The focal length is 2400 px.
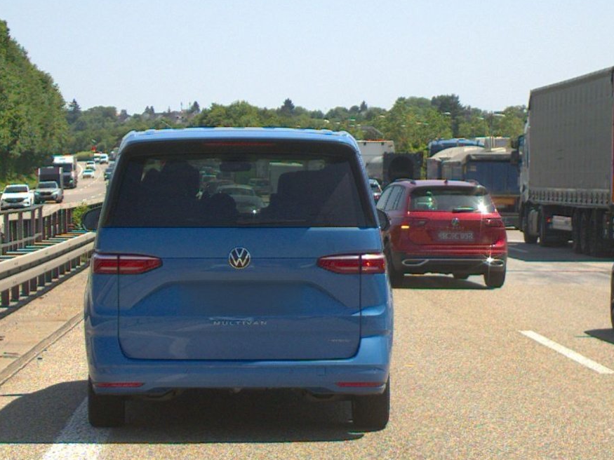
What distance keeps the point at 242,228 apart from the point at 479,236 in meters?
21.9

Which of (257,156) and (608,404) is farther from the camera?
(608,404)

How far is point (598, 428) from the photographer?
1538 centimetres

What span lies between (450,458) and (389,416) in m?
0.89

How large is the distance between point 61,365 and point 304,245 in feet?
22.2

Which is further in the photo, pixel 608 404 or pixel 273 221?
pixel 608 404

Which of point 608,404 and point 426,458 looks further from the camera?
point 608,404

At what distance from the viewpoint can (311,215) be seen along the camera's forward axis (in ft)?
46.4

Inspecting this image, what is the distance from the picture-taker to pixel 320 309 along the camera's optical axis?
14012 mm

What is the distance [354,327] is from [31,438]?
85.3 inches

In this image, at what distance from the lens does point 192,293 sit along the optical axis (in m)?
14.0

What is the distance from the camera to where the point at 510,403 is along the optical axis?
17151 mm

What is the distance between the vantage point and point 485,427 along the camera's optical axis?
15.4m

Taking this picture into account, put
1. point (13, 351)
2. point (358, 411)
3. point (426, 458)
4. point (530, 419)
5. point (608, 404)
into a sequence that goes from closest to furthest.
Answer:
point (426, 458)
point (358, 411)
point (530, 419)
point (608, 404)
point (13, 351)

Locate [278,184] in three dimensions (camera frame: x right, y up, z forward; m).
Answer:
(-0.17, 0.27, 14.06)

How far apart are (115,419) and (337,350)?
4.78 feet

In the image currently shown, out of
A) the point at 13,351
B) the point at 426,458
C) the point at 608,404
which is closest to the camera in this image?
the point at 426,458

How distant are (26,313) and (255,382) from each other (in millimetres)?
13356

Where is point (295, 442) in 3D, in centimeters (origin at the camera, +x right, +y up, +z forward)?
(-7, -127, 1445)

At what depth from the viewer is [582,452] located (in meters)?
14.0

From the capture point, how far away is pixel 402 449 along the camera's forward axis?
14175 millimetres

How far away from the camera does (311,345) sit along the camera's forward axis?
1401 centimetres

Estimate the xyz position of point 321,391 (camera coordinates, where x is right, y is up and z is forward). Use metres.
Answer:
(0.08, -0.93, 13.91)
